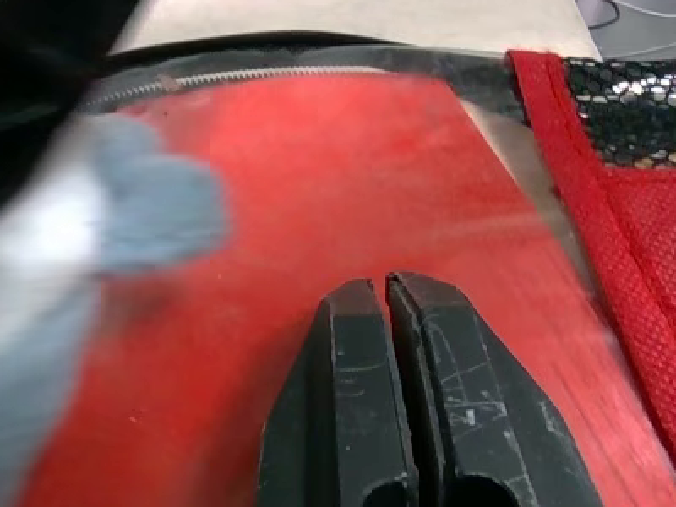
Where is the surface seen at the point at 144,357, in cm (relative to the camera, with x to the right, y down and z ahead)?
(-2.9, 1.5, 9.8)

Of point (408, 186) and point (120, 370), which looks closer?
point (120, 370)

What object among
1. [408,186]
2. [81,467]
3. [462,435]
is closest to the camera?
[462,435]

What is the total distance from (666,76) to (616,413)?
8.5 centimetres

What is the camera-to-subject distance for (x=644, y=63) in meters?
0.149

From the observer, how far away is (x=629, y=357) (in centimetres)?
10.4

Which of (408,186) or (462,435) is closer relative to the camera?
(462,435)

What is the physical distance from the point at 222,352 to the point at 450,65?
0.097 meters

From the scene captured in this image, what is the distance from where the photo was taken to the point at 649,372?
10.3cm

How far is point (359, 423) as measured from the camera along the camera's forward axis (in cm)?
6.5

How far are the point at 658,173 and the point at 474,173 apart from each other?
0.121 ft

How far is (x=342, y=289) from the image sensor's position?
9.4 centimetres

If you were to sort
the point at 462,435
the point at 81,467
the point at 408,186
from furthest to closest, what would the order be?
the point at 408,186 > the point at 81,467 > the point at 462,435

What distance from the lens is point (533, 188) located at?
133 millimetres

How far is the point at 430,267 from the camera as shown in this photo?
114 mm

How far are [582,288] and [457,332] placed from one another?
44 millimetres

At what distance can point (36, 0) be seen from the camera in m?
0.065

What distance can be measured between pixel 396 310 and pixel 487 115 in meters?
0.076

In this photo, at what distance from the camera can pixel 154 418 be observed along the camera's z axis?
0.303ft

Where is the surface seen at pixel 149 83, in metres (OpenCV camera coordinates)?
(-0.045, -0.041, 0.156)

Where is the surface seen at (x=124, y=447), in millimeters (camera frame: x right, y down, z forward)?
(-29, 26, 89)

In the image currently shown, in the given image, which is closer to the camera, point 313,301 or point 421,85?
point 313,301

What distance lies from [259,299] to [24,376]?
0.037 metres
